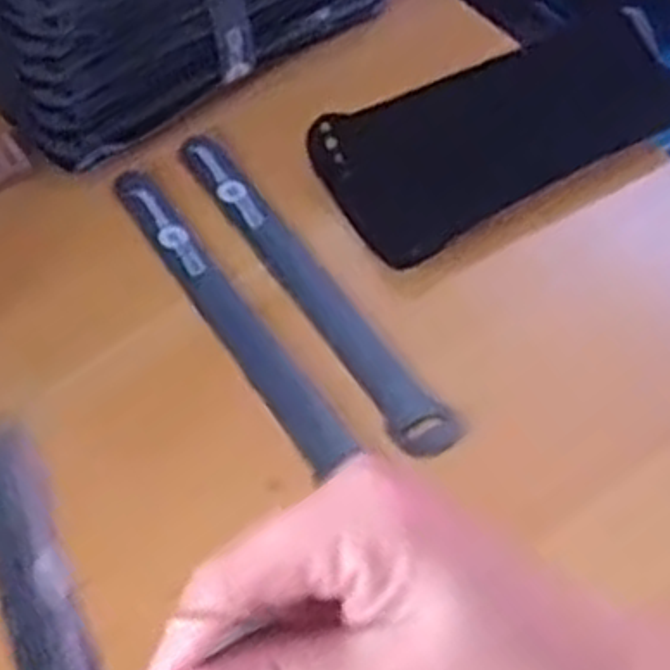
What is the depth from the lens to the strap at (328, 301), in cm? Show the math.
Edge pixels: (181, 145), (445, 451)
Real size across the line of sight ≈ 17.4 cm
Size in pixels = √((445 − 181)² + (451 − 145)²) = 404 px
Focal length ≈ 1170 px
Depth = focal length × real size / size in pixels = 1170 × 17.4 / 404 = 50.4 cm
